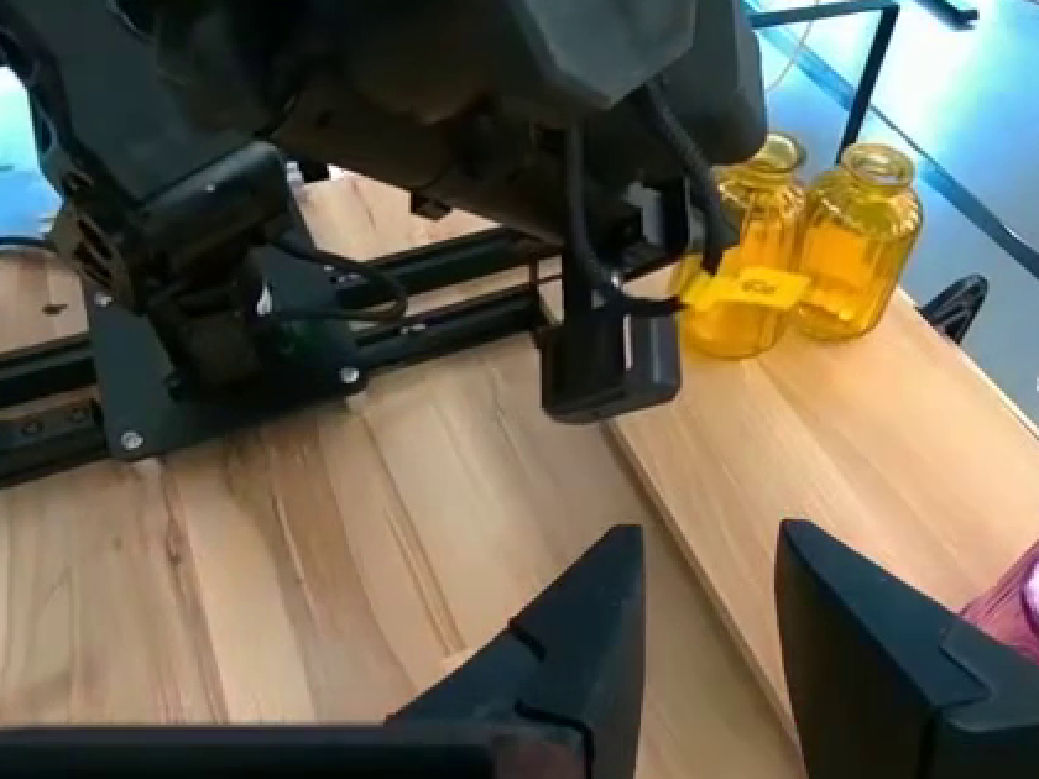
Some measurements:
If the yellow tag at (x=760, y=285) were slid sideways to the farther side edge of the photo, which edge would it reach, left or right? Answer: left
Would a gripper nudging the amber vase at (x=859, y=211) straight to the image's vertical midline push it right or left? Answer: left
